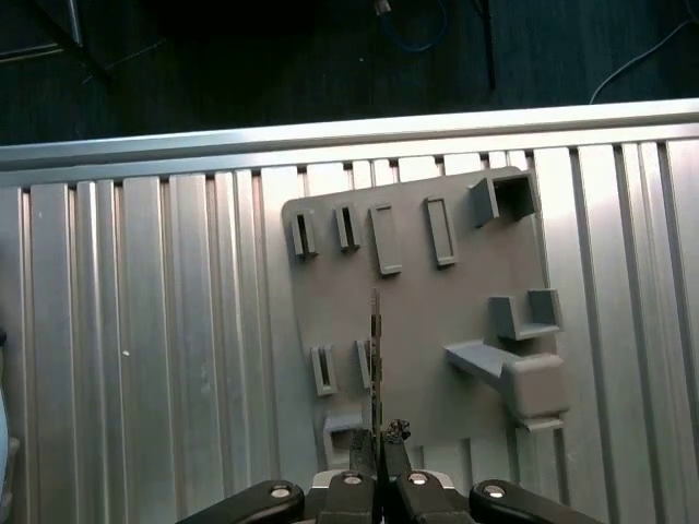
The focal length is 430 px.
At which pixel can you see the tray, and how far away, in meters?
[437, 317], 0.356 meters

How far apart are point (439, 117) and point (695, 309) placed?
27.3 cm

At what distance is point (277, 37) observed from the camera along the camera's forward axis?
3.948ft

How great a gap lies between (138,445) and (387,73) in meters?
1.131

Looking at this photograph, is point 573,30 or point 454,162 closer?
point 454,162

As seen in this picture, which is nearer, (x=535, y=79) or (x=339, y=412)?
(x=339, y=412)

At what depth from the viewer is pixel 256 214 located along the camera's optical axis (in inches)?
14.43

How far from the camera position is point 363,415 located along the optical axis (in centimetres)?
34.9

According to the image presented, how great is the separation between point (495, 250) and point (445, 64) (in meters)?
1.030

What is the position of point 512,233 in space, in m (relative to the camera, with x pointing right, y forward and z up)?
(0.138, 0.361, 0.029)

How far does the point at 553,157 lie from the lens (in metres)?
0.373

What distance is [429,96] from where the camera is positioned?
1203 mm

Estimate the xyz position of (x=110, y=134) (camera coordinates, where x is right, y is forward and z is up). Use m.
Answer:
(-0.651, 1.178, 0.366)

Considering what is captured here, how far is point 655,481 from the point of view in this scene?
0.355 meters

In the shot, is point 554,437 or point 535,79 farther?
point 535,79

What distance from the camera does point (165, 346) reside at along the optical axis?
1.173 feet

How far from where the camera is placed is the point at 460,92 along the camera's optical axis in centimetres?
120.8

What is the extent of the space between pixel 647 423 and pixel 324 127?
1.207ft

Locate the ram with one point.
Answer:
[374, 361]
